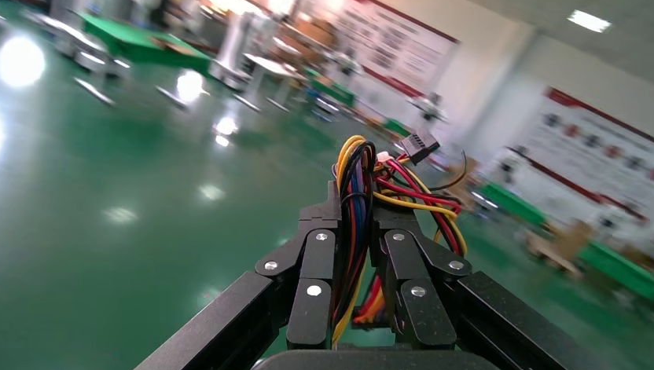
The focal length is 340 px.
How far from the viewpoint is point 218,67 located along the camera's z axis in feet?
16.92

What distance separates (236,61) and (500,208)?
5065 mm

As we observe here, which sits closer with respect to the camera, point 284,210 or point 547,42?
point 284,210

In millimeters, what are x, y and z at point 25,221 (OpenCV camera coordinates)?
(-1531, 188, 1743)

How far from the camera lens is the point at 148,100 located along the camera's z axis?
11.934 ft

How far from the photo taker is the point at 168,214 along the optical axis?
2283mm

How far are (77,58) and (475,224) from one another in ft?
18.27

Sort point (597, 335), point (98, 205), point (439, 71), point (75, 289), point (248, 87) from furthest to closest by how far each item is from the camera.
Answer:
point (439, 71), point (248, 87), point (597, 335), point (98, 205), point (75, 289)

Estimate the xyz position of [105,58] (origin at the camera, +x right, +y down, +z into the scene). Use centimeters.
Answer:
(-224.0, -128.1, 348.1)

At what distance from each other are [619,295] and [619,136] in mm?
2741

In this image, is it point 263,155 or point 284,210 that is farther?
point 263,155

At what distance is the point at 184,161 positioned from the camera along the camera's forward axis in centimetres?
295.4

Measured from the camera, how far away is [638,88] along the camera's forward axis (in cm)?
573.6

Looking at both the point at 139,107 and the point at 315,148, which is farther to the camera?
the point at 315,148

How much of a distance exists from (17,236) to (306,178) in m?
2.55

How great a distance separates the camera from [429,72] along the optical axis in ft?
21.99

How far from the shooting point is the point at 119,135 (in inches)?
111.60

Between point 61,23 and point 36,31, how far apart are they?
0.41 meters

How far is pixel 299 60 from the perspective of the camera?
268.63 inches

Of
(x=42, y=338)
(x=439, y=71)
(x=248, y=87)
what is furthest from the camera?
(x=439, y=71)

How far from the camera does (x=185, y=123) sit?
359.2cm

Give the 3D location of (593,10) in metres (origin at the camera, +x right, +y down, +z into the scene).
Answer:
(3.860, -2.533, 4.900)

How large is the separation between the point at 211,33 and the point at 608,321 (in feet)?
25.18
